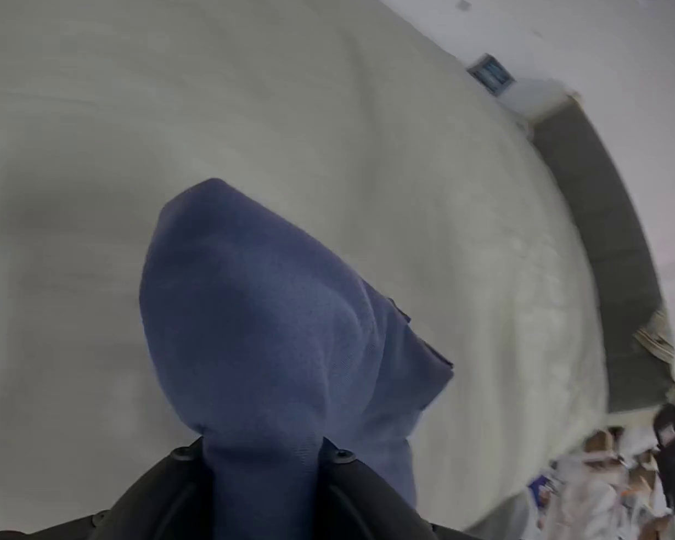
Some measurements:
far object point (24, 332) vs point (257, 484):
point (24, 332)
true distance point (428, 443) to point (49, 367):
29.4 centimetres
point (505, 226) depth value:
50.4 centimetres
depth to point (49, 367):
10.3 centimetres
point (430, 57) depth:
66.5 centimetres
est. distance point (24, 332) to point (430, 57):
89.6 centimetres
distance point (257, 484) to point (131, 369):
10.2 centimetres
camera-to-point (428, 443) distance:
25.2 centimetres
